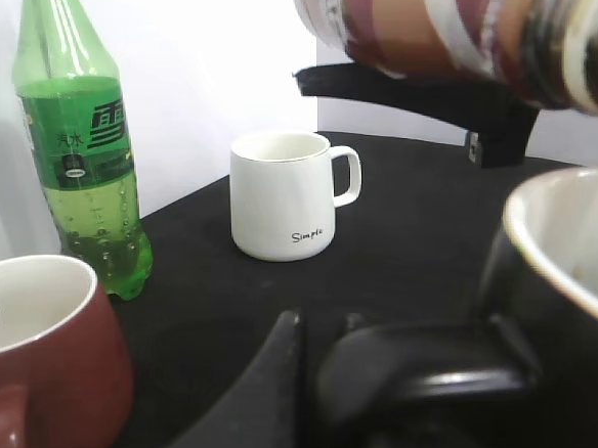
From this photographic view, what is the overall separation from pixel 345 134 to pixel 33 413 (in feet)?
1.862

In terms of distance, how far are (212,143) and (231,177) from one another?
0.505 ft

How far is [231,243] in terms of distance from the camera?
16.79 inches

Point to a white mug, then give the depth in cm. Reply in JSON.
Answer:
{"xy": [284, 193], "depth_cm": 37.6}

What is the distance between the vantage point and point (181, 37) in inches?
18.78

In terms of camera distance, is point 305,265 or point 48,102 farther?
point 305,265

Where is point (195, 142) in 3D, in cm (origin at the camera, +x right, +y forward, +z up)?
(-10.8, 52.6, 8.5)

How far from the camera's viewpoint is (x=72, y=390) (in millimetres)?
219

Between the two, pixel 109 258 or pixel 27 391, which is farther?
pixel 109 258

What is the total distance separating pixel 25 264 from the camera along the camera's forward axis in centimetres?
26.3

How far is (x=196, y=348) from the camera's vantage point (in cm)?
31.1

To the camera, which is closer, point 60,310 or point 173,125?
point 60,310

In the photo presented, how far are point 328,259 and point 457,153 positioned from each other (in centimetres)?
29.5

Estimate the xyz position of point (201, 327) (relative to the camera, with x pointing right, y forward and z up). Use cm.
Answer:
(-6.3, 32.7, -6.7)

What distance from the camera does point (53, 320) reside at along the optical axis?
26.7 cm

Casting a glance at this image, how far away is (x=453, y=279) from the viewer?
0.368 m

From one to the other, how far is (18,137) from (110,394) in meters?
0.231

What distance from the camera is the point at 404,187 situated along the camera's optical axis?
0.522m
